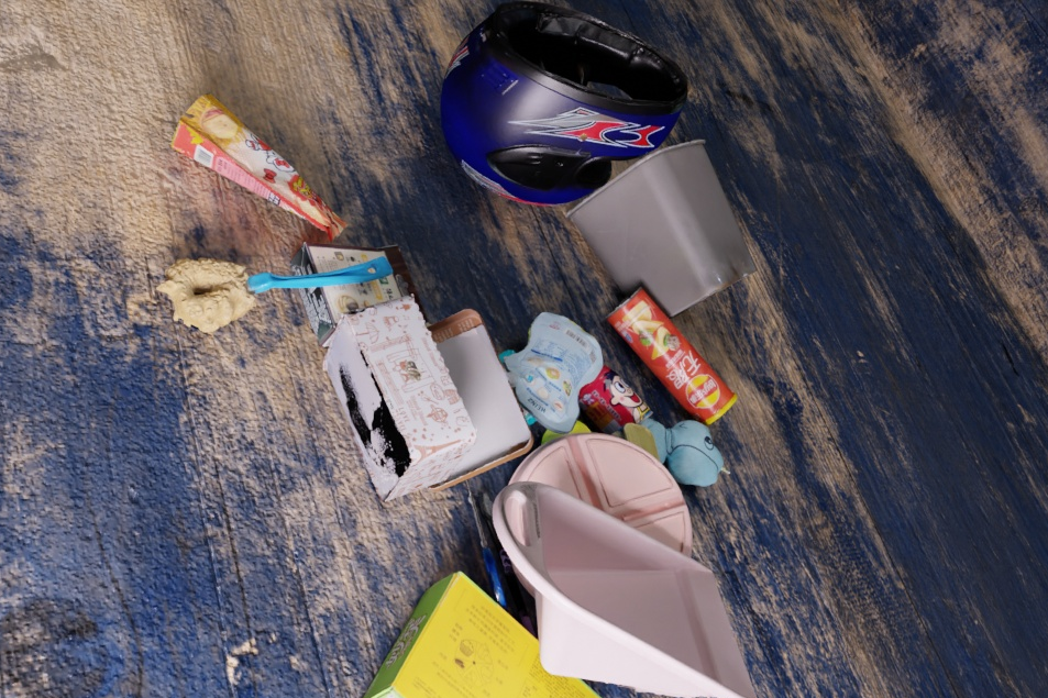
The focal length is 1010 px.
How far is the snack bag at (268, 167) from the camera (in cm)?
112.9
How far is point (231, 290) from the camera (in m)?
1.03
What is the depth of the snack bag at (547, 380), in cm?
122.3
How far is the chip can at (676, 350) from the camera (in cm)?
145.7
